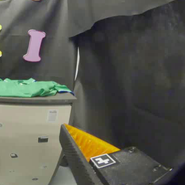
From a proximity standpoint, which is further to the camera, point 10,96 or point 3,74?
point 3,74

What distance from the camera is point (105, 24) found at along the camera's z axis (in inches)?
27.68

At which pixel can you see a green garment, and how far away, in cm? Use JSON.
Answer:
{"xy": [19, 87], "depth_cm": 48.9}

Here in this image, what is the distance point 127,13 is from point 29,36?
79.3 cm

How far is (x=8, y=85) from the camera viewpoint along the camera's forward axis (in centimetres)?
47.6

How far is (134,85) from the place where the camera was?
645 millimetres

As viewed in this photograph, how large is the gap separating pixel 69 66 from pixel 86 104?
373mm

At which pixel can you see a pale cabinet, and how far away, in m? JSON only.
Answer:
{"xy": [25, 147], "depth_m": 0.499}

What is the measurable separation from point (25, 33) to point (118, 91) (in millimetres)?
834

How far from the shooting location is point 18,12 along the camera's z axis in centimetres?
75.3

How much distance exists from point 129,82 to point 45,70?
0.702m

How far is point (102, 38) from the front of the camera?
76.8 cm

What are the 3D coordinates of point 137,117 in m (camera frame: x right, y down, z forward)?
(0.247, 0.143, 0.641)

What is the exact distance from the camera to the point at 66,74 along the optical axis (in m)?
1.065

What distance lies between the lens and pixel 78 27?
0.841 metres

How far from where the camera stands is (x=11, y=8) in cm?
71.4

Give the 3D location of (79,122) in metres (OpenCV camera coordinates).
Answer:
(-0.095, 0.278, 1.089)

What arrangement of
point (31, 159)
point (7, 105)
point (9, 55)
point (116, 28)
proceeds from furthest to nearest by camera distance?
point (9, 55)
point (116, 28)
point (31, 159)
point (7, 105)

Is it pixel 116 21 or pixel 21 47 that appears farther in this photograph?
pixel 21 47
